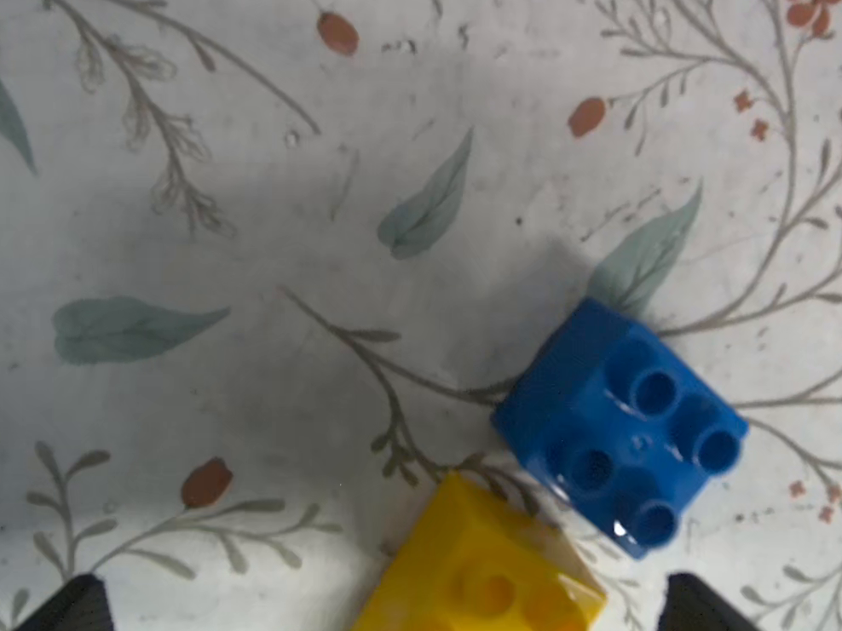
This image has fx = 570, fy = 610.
<question>Based on the image, should the gripper go left or right to approach the blue square studded brick located at (611, 421)?
A: right
B: left</question>
<answer>A: right</answer>
<question>Is the yellow brick located at (486, 603) down or up from the blue square studded brick located at (611, 421) as it appears in the image?
A: up
B: down</question>
<answer>B: down</answer>
<question>Which sideways move, left or right, gets the gripper away from the yellow brick located at (486, 603)?
A: right
B: left</question>
<answer>B: left</answer>
